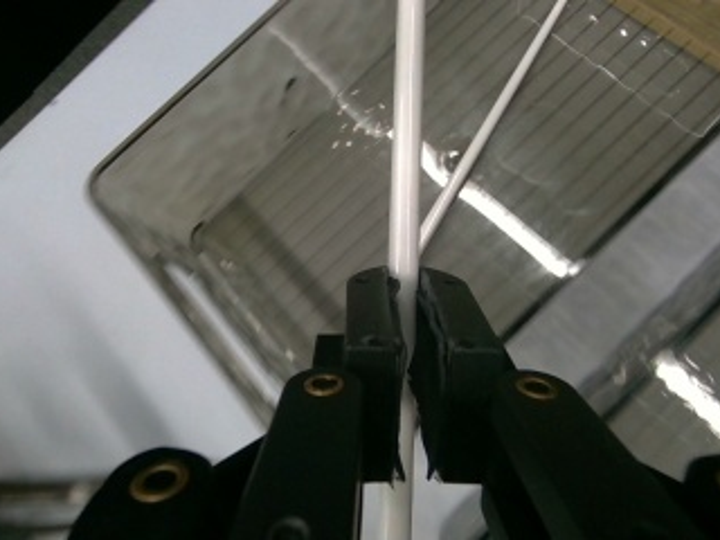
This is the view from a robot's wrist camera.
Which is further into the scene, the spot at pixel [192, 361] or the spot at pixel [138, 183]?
The spot at pixel [192, 361] is further away.

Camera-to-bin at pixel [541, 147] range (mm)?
About 237 mm.

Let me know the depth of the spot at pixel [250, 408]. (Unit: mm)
About 239 mm from the camera.

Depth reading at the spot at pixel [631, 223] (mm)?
Somewhere near 220 mm.

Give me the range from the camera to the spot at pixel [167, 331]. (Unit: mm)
Looks like 258 mm.

